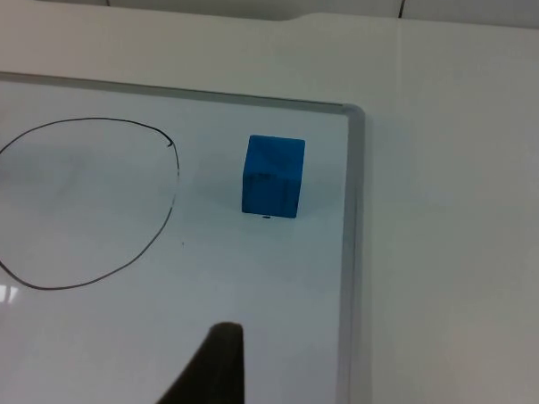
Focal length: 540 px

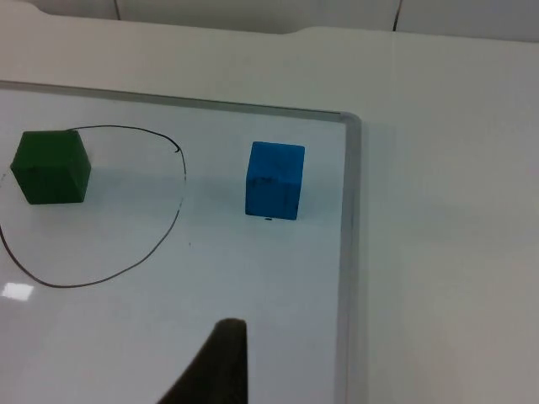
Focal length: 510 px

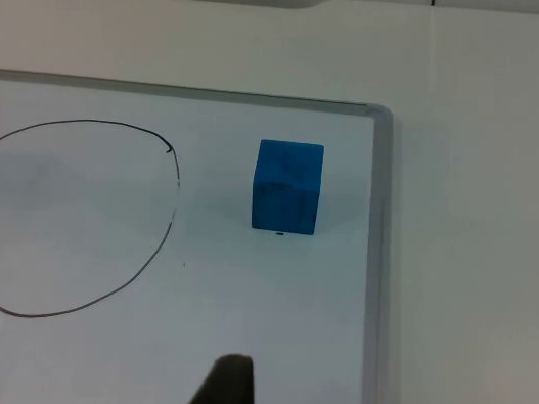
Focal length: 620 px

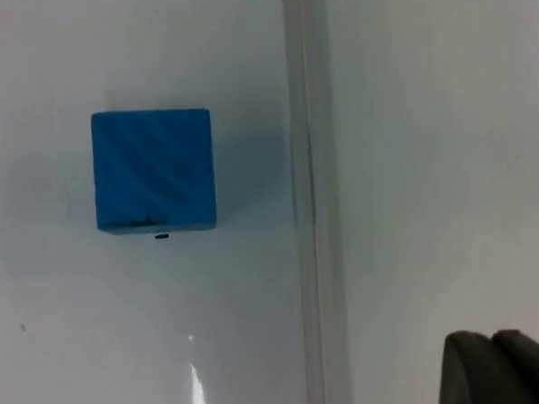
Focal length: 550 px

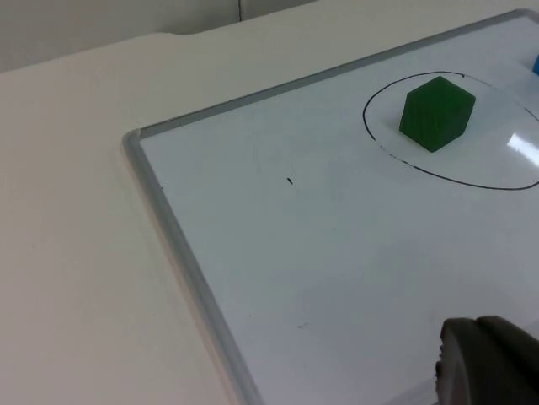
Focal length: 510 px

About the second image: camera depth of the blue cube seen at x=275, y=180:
17.5 inches.
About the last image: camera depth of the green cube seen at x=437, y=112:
20.5 inches.
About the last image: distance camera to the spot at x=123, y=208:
20.0 inches.
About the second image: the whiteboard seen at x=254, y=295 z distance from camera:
16.8 inches.
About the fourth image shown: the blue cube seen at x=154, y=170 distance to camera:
9.1 inches.
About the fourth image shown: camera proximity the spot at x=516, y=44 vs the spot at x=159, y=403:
The spot at x=159, y=403.
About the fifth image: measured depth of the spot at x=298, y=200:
20.1 inches.
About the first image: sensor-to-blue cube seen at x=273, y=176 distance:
17.5 inches.
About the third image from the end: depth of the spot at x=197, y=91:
23.6 inches.
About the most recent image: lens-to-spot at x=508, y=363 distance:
3.7 inches.
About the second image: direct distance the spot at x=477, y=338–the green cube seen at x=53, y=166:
15.0 inches.
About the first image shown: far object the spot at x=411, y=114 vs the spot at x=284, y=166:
The spot at x=411, y=114.
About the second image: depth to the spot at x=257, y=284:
17.1 inches.
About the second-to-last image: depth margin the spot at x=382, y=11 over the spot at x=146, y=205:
3.1 inches.
